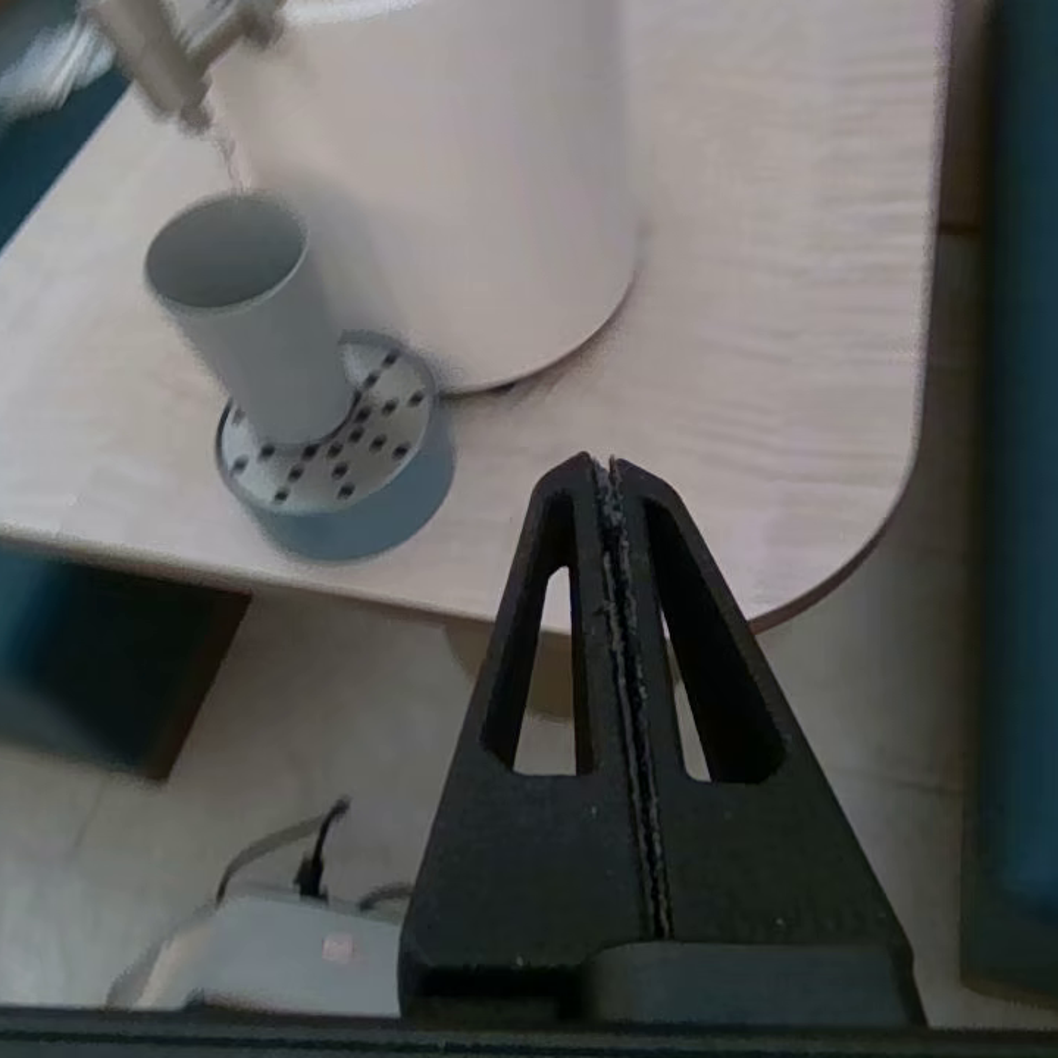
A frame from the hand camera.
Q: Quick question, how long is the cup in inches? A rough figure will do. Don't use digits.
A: five inches
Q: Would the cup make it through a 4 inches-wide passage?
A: yes
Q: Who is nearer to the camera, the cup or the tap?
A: the tap
